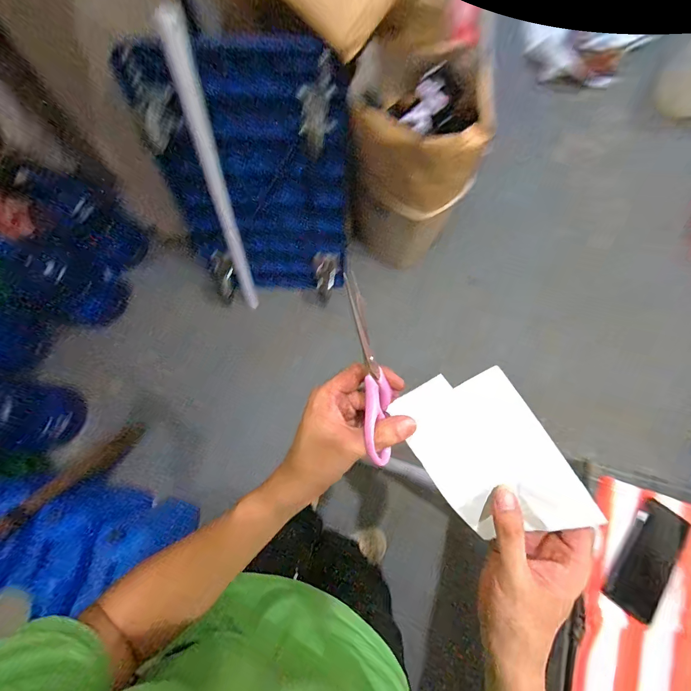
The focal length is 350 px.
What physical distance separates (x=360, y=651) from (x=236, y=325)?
1.249 metres

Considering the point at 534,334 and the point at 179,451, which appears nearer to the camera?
the point at 179,451

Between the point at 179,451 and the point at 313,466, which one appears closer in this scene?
the point at 313,466

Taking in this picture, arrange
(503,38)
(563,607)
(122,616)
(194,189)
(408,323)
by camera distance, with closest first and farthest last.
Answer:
1. (563,607)
2. (122,616)
3. (194,189)
4. (408,323)
5. (503,38)

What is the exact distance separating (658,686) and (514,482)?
520 mm

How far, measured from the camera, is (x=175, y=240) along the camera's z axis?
1.270m

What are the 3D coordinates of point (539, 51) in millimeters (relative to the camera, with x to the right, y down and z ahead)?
(1006, -1519, 1799)

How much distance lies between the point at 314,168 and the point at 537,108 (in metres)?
1.620

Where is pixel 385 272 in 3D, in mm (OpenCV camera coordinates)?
(170, -308, 1475)

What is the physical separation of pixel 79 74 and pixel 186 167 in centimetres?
34.7

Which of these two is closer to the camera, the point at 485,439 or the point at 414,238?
the point at 485,439

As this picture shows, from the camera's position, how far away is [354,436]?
30.2 cm

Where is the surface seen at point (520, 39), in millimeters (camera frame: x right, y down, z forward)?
(886, -1547, 1756)

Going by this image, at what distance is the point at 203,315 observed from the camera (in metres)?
1.501

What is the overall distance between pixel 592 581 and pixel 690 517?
7.49 inches

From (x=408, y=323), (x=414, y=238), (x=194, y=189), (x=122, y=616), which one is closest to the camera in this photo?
(x=122, y=616)

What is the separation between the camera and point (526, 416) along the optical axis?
260 millimetres

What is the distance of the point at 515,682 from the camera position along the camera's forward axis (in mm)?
258

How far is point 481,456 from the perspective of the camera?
28.4 centimetres

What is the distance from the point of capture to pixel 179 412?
1.357 m

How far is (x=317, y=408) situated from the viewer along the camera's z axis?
318 millimetres

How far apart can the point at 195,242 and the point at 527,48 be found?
6.350 feet

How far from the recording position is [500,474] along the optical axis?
280 mm
